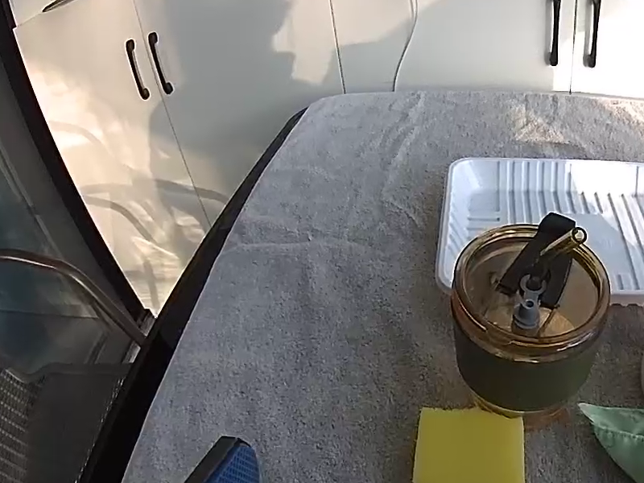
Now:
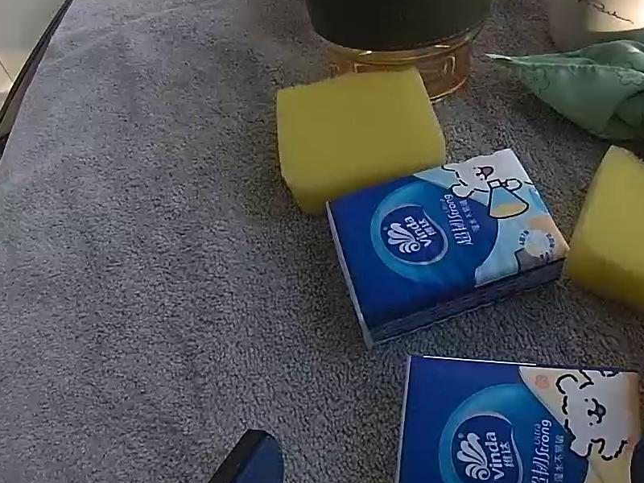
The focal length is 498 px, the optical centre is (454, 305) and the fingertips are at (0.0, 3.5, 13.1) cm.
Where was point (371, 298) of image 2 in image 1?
out of view
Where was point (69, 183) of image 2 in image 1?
[250, 390]
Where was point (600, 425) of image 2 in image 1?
out of view
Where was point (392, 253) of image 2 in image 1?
out of view
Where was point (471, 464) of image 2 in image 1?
out of view
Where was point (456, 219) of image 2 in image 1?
out of view
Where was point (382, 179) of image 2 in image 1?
out of view
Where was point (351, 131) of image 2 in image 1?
[465, 463]
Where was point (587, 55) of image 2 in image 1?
out of view
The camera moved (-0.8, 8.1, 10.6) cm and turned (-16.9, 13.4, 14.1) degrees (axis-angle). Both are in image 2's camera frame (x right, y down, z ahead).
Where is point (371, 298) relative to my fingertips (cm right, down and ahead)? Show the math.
In image 1: out of view, so can't triangulate
Estimated depth ~ 15.8 cm
Right of the camera = (x - centre x) * depth / focal length = (371 - 454) * 15.8 / 498 = -2.6 cm
Down from the camera = (y - centre y) * depth / focal length = (298 - 305) * 15.8 / 498 = -0.2 cm
Offset = (right, down, depth) - fingertips = (-2.6, -0.2, 15.8) - (0.0, 3.5, 13.1) = (-2.6, -3.7, 2.7) cm
Between the fingers? no
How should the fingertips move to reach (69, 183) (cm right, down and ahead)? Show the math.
In image 1: (250, 390)
Lens distortion: too large to triangulate
Estimated depth ~ 21.3 cm
Right of the camera ~ -21.7 cm
Down from the camera ~ -6.9 cm
Offset = (right, down, depth) - fingertips = (-21.7, -6.9, 21.3) - (0.0, 3.5, 13.1) = (-21.7, -10.4, 8.2) cm
Between the fingers? no
